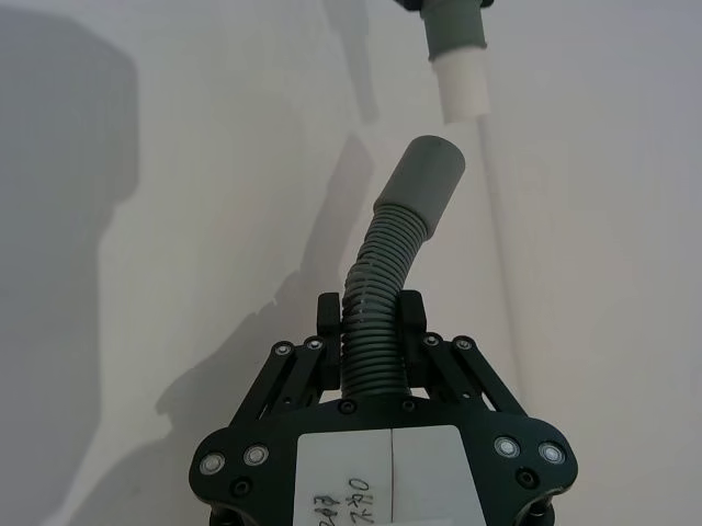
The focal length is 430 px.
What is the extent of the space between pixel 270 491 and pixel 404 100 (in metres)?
0.203

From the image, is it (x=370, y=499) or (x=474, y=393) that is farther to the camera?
(x=474, y=393)

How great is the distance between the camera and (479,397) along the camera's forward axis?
12.6 centimetres

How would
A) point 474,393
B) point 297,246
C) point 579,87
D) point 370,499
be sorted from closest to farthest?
point 370,499 < point 474,393 < point 297,246 < point 579,87

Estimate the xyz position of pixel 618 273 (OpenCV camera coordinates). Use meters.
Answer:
(0.262, 0.010, 0.422)

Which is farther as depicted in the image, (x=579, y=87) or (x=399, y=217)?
(x=579, y=87)

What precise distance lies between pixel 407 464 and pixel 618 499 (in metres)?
0.487

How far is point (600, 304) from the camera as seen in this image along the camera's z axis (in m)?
0.434

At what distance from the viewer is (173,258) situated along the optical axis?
0.139 meters

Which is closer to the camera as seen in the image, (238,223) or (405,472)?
(405,472)

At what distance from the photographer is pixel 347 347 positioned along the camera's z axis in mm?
156

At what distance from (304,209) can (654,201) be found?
37.0 cm

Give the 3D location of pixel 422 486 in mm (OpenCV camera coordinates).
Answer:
(16, 50, 95)

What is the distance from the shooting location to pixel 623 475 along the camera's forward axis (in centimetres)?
44.8

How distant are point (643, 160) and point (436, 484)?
1.366 ft

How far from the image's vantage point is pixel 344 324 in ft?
0.523

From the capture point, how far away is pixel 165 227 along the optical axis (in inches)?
5.42

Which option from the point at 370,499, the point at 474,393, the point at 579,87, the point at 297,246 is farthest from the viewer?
the point at 579,87

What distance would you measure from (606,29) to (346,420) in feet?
1.485

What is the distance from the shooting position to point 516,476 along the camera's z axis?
0.325ft

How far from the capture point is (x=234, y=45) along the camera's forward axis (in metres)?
0.158

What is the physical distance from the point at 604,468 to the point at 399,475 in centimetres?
47.1

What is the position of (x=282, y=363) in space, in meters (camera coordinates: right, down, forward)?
(-0.023, 0.033, 0.143)
